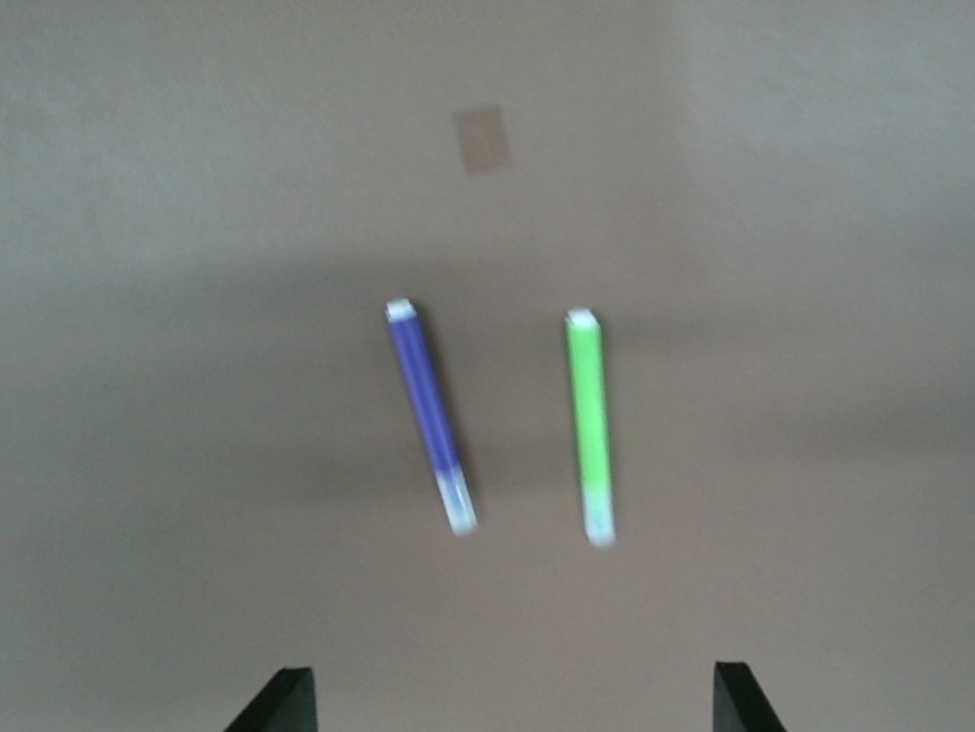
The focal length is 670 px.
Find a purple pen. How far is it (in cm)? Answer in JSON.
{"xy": [429, 417], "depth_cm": 36.8}
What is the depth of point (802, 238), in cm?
34.0
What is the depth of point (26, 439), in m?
0.385
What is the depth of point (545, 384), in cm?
36.9
